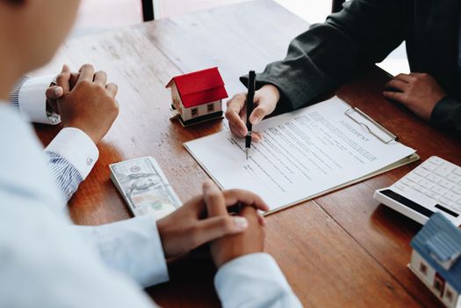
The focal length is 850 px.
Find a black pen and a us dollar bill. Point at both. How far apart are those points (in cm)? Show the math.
Black pen: pixel (249, 108), depth ≈ 113.8 cm
Us dollar bill: pixel (144, 187), depth ≈ 104.7 cm
Difference across the image ≈ 16.5 cm
Depth difference = 113.8 − 104.7 = 9.1 cm
Straight-line distance = √(difference across the image² + depth difference²) = √(16.5² + 9.1²) = 18.8 cm
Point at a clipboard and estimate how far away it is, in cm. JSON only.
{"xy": [229, 148], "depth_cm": 112.4}
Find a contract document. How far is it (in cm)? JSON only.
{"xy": [302, 155], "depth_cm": 110.3}
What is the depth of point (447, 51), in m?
1.247
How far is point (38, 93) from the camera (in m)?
1.213
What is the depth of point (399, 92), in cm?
121.4
